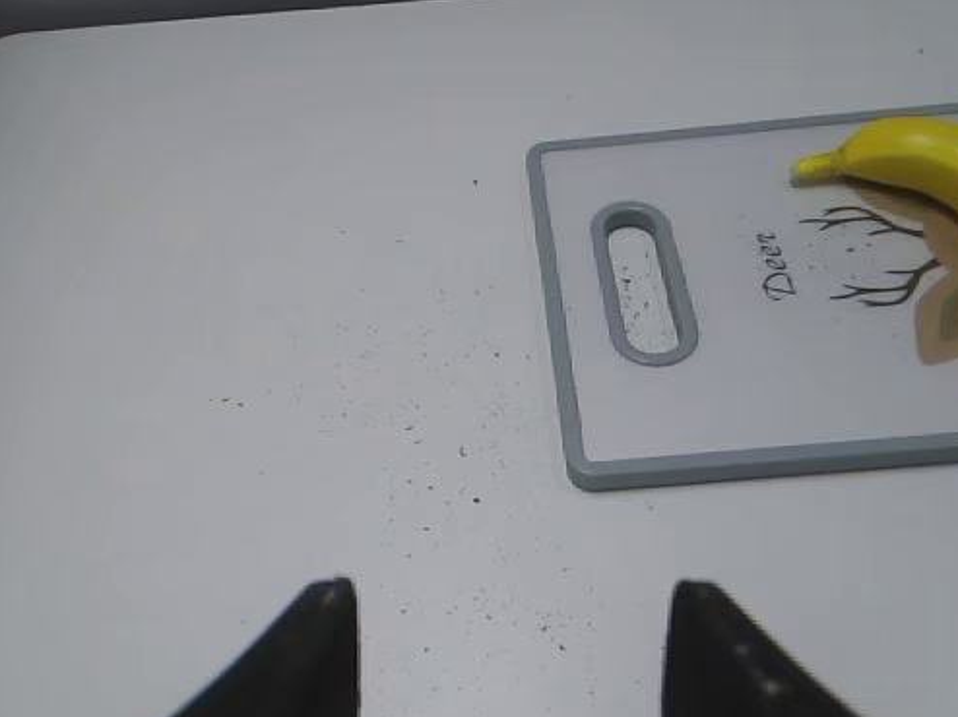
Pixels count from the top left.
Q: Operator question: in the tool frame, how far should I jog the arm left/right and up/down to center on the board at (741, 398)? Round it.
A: 10 cm to the right and 7 cm down.
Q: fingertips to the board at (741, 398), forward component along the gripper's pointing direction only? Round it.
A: 28 cm.
